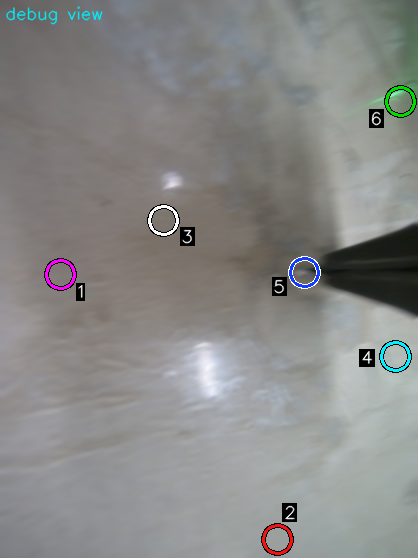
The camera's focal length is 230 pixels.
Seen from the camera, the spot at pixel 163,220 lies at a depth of 6.2 centimetres.
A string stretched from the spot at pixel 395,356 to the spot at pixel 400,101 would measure 13.6 centimetres.
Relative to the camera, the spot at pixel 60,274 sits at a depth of 5.1 centimetres.
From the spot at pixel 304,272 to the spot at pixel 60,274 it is 7.2 centimetres.
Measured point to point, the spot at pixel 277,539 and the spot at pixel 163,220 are 11.5 centimetres apart.
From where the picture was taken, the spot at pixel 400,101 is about 12.3 centimetres away.
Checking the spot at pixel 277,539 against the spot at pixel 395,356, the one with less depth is the spot at pixel 277,539.
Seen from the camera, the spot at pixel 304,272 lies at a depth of 8.7 centimetres.
